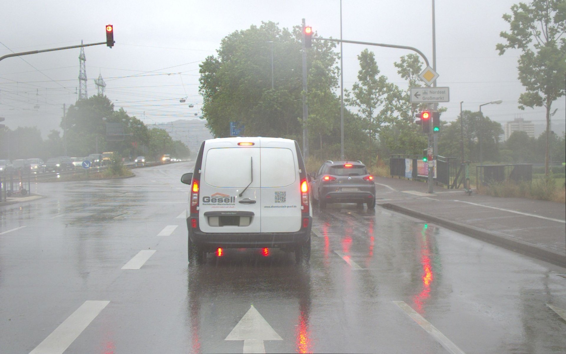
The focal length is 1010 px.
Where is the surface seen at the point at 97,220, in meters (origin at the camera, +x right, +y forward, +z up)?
(-11.73, 64.53, -2.96)

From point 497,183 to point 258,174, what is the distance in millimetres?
21959

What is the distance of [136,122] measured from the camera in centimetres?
1354

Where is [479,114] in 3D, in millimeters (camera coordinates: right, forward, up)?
(7709, 39338, 2271)

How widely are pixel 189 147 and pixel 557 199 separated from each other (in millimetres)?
17533

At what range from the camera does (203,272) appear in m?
13.6

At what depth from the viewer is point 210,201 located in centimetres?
1366

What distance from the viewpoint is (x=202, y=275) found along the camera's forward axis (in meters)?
13.6

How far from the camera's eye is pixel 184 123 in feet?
44.3

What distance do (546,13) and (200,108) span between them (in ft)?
73.9

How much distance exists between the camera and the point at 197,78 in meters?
13.6

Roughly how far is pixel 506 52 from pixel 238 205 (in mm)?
27232

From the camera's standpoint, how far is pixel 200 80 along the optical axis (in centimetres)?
1358

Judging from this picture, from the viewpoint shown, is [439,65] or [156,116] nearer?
[156,116]

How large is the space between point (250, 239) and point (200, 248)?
0.71 metres

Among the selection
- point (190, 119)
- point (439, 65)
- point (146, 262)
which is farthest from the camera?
point (439, 65)

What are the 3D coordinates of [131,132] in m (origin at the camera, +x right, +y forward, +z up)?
(-2.00, 13.56, 0.55)

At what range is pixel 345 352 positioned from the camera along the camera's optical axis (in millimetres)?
7889

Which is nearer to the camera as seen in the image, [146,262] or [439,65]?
[146,262]

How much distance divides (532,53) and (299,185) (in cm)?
2170

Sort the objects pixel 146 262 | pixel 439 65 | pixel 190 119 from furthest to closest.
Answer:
pixel 439 65, pixel 146 262, pixel 190 119

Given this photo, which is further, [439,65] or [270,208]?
[439,65]

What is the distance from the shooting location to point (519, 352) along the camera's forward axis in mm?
7938
